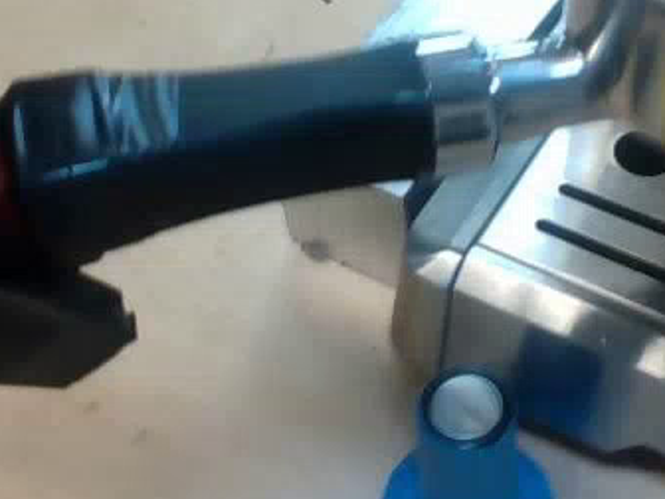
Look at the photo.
1. Given 0.57 m, is point [84, 428] nearer the camera than that?
Yes.
2. I'd like to know the distance between point [10, 200] and point [311, 274]. No need to be exact.
The 3D distance between point [10, 200] and point [311, 274] comes to 0.22 m.
3. does point [64, 159] exceed 0.46 m in distance from the camera
No.
4. Please compute the straight-line distance between point [412, 248] and point [266, 404]. No need to be exact.
The 3D distance between point [412, 248] and point [266, 404] comes to 0.07 m.
5. Which is further into the scene, point [10, 200] or point [266, 404]?
Of point [10, 200] and point [266, 404], the one with the larger depth is point [266, 404].
6. Need depth of point [311, 274] from the camera. No need to be exact.
In camera coordinates, point [311, 274] has a depth of 0.42 m.
